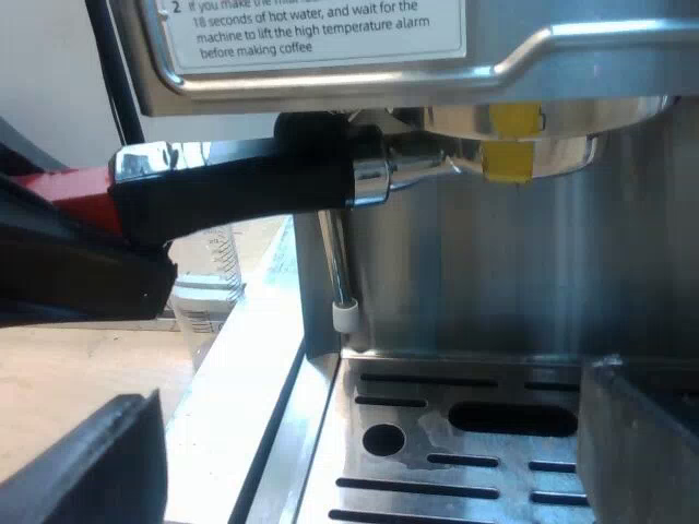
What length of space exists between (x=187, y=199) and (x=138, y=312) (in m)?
0.040

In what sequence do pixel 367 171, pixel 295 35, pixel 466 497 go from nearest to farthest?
pixel 295 35
pixel 367 171
pixel 466 497

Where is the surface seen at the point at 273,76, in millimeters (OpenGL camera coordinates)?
(-20, 47, -160)

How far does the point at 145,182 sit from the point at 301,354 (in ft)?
0.602

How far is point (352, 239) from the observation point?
12.27 inches

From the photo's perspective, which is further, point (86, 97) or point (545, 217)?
point (86, 97)

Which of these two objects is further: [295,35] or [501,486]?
[501,486]

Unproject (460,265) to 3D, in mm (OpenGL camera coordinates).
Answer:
(47, 4, -310)

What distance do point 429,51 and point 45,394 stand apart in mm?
378

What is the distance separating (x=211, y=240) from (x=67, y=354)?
0.539 ft

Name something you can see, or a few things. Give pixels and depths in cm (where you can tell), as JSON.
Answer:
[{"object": "holder", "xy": [492, 158], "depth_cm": 21.4}, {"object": "measuring glass", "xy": [208, 273]}]

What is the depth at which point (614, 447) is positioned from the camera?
97 mm

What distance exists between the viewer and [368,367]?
33.7 cm

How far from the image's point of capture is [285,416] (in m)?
0.322

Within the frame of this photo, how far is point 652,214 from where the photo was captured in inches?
11.12

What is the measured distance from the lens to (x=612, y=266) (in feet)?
0.979

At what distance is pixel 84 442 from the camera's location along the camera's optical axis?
0.275 ft

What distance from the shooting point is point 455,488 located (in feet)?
0.892
